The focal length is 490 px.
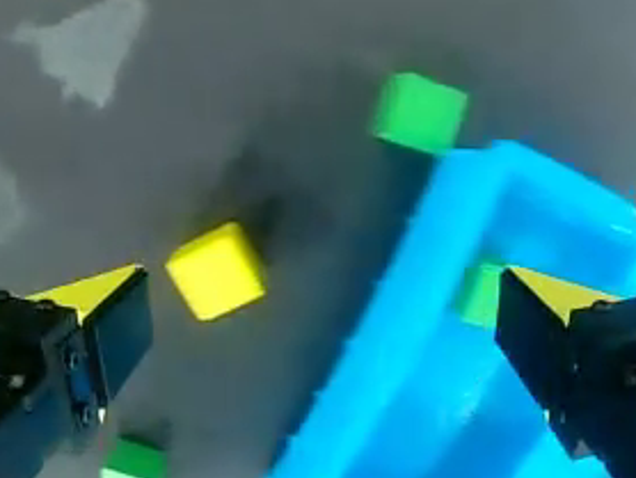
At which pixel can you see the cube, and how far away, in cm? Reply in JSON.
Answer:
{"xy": [481, 293], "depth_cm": 21.1}

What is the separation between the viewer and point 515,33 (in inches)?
8.52

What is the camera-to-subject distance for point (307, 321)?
0.795 ft

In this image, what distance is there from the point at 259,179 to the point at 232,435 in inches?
5.77

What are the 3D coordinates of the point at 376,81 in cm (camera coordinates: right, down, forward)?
(2.7, -7.4, 21.7)

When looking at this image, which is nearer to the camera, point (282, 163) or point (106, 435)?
point (282, 163)

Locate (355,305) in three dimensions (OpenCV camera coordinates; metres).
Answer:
(0.018, 0.034, 0.242)

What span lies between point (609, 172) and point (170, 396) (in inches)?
10.69

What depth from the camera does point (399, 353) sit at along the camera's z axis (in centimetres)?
17.5

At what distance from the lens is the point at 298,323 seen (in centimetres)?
24.2

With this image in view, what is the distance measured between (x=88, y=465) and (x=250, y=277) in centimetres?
18.5

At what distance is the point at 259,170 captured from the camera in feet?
0.733

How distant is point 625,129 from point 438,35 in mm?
128

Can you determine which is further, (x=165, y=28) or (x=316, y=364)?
(x=316, y=364)

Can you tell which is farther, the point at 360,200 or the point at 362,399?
the point at 360,200

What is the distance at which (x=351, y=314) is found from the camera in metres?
0.243

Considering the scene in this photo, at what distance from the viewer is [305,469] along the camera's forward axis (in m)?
0.214

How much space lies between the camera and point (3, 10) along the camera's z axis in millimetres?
195
